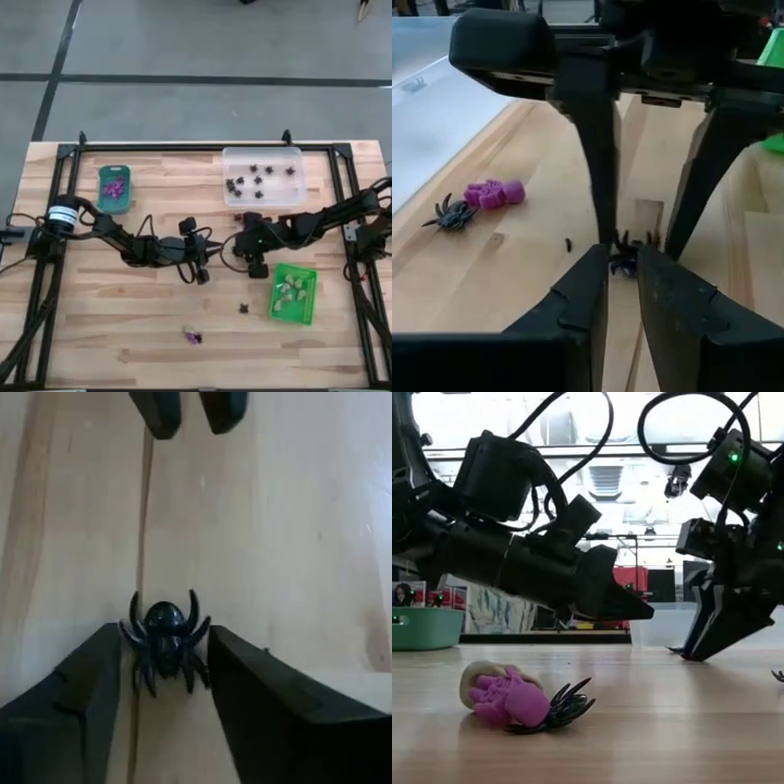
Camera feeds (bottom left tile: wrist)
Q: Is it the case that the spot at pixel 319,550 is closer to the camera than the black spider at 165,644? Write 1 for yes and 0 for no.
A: 0
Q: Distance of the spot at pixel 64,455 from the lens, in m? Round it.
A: About 0.11m.
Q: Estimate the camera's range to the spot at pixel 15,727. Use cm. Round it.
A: About 3cm.
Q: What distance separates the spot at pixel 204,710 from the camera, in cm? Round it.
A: About 10cm.
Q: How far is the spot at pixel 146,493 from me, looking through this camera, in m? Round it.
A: About 0.11m.
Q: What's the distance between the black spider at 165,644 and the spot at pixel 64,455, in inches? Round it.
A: About 3in.
